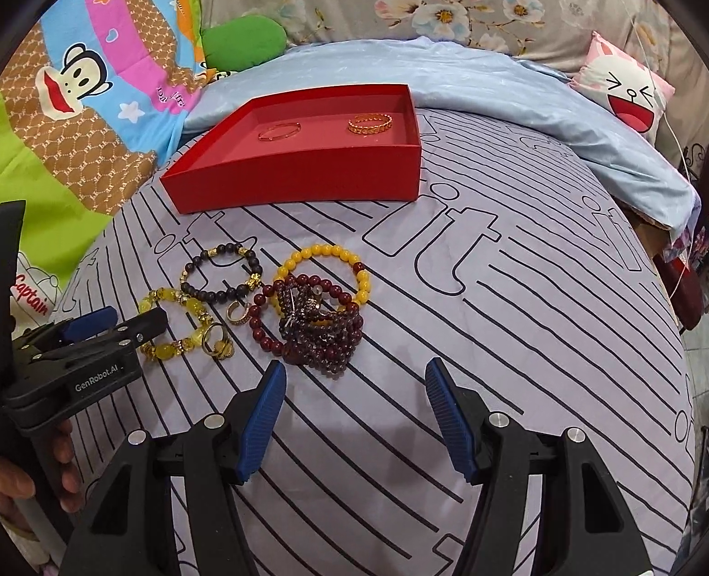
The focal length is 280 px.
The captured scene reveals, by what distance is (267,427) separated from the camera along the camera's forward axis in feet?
0.287

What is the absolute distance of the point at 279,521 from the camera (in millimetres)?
97

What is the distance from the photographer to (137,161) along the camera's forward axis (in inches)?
13.65

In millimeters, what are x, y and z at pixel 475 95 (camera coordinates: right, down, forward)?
(189, -305, 338)

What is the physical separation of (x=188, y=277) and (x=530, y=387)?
0.247 metres

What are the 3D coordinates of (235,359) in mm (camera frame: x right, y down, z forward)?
(-71, 42, 154)

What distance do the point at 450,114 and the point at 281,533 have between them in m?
0.488

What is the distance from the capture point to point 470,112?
356 mm

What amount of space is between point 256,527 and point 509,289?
0.201 m

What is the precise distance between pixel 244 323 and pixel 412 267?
0.114m

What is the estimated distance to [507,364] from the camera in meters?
0.136

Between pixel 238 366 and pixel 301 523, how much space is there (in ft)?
0.313

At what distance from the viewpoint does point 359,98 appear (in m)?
0.344

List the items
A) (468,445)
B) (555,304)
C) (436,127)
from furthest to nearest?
1. (436,127)
2. (555,304)
3. (468,445)

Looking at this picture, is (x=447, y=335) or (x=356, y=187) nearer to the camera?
(x=447, y=335)

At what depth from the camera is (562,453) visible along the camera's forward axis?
5.3 cm

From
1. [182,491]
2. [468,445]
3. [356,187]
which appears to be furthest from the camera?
[356,187]

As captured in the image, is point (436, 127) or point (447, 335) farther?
point (436, 127)

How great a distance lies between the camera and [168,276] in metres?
0.200

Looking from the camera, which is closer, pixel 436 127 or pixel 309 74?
pixel 436 127

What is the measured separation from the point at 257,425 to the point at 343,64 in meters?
0.729

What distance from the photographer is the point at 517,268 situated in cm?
17.3

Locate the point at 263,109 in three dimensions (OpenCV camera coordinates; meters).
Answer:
(-0.142, -0.281, 0.363)
